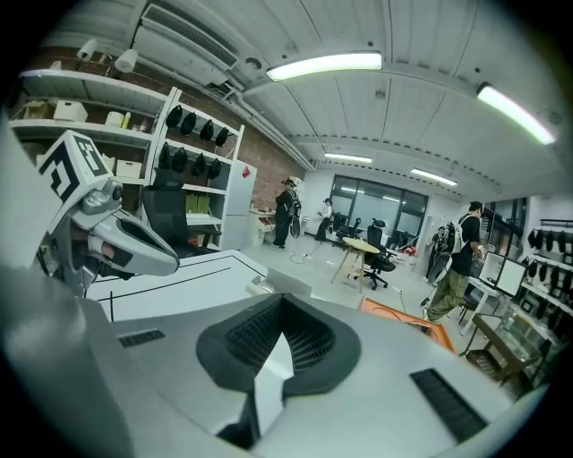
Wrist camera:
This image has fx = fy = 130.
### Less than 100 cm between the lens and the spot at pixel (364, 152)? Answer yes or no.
No.

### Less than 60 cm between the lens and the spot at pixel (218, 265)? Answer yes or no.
Yes.

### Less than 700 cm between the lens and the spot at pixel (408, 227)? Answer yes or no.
Yes.

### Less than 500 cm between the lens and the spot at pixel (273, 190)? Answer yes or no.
Yes.

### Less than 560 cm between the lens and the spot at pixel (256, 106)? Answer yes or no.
Yes.

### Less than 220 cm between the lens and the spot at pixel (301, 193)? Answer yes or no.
No.

